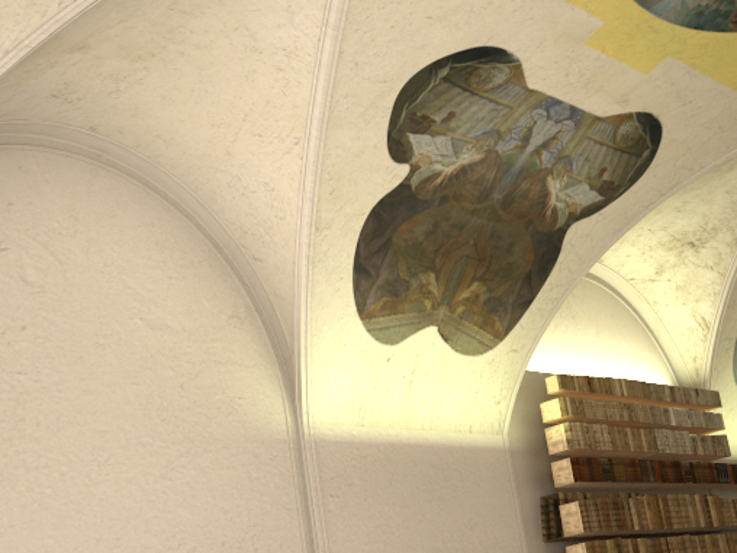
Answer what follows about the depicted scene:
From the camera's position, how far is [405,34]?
10.9 meters

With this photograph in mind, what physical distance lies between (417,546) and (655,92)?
5232 mm

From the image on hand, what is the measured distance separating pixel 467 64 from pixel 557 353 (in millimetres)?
5466

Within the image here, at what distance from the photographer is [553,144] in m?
13.0

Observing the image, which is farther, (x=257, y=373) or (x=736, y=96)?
(x=736, y=96)

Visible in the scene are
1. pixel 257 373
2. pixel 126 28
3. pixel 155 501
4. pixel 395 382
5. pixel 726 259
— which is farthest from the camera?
pixel 726 259

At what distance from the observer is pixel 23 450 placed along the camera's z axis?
10.1 metres

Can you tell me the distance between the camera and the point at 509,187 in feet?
43.1

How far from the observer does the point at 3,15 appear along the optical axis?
8.94 metres

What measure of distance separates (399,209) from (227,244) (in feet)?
5.44

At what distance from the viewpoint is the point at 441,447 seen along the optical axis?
44.5 feet

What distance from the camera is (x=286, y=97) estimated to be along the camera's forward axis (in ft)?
36.2

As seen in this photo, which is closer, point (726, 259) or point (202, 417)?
point (202, 417)

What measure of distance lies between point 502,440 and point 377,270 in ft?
9.87

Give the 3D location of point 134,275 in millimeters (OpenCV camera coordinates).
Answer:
(-2019, -12, 11401)

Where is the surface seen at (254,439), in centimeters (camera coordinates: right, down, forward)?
(-102, 147, 1180)

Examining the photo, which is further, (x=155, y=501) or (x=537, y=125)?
(x=537, y=125)

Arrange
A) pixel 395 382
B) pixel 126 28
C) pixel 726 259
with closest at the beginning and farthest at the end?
1. pixel 126 28
2. pixel 395 382
3. pixel 726 259

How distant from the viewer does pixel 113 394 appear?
10.8 m

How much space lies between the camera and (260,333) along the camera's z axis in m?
12.3

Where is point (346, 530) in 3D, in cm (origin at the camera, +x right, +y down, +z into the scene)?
(-21, 239, 1215)

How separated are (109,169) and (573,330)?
7088mm

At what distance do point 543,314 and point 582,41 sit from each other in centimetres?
374
